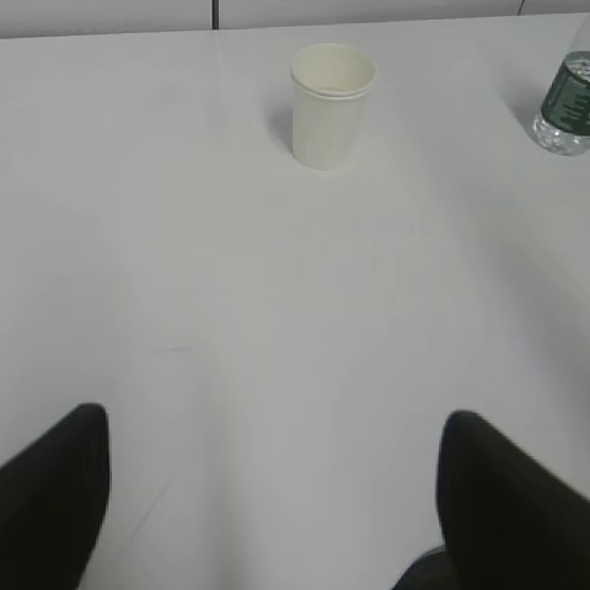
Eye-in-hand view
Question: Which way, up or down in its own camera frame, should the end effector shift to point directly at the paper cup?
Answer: Up.

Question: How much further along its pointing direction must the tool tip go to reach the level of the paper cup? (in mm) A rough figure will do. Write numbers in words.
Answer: Four hundred forty millimetres.

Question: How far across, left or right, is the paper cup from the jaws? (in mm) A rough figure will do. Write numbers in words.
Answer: Right by forty-nine millimetres.

